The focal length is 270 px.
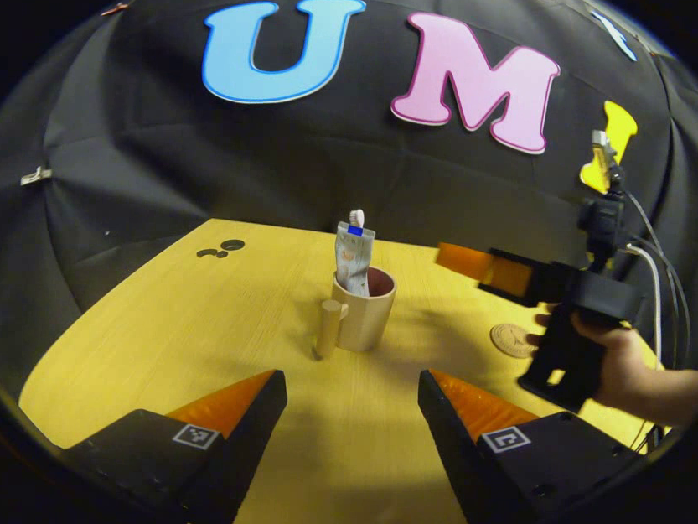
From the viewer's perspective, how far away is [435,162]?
0.486 m

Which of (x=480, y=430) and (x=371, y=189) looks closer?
(x=480, y=430)

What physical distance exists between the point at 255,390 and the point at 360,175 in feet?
1.640

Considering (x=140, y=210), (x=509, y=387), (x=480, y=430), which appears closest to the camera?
(x=480, y=430)

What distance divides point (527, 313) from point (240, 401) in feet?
1.687

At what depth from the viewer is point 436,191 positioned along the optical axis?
1.746 ft

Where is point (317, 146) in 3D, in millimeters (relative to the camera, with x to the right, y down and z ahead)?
(-65, -261, 487)

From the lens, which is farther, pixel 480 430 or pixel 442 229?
pixel 442 229

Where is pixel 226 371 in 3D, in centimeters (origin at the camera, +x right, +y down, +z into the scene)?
(-14.2, 14.5, 26.4)

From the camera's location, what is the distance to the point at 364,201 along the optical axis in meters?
0.571

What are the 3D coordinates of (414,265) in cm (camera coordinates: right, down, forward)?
(14.0, 0.9, 56.1)

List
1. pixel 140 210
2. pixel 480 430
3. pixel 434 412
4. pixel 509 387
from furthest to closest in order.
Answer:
pixel 140 210 → pixel 509 387 → pixel 434 412 → pixel 480 430

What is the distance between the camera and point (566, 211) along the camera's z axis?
51.5 centimetres

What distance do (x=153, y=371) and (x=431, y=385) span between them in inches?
11.97

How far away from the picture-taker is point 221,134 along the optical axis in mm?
470

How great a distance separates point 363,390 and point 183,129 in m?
0.662

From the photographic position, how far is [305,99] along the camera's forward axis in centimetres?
41.7

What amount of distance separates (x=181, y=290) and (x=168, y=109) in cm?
46.5

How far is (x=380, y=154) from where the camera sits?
489 mm

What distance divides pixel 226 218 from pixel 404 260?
0.459m

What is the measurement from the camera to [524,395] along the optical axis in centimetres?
25.6

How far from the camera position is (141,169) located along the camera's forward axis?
476 mm

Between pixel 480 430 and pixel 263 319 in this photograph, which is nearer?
pixel 480 430
